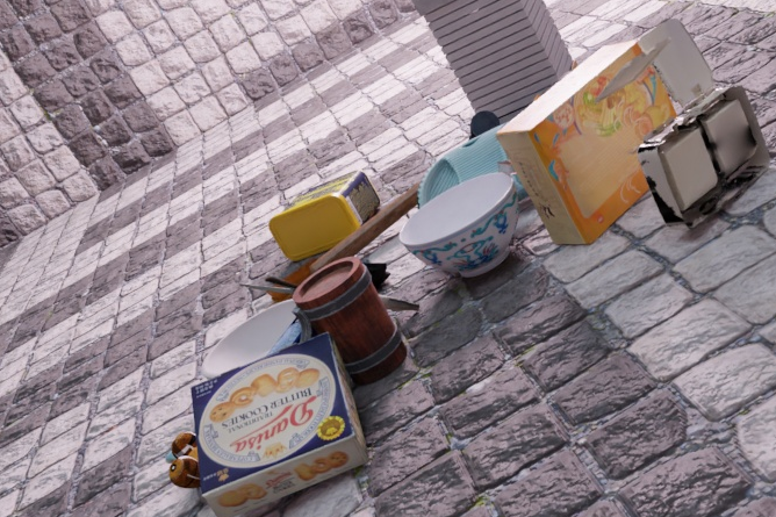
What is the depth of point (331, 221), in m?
1.535
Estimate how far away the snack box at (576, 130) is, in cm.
116.9
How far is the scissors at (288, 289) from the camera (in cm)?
117.7
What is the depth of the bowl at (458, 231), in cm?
120.5
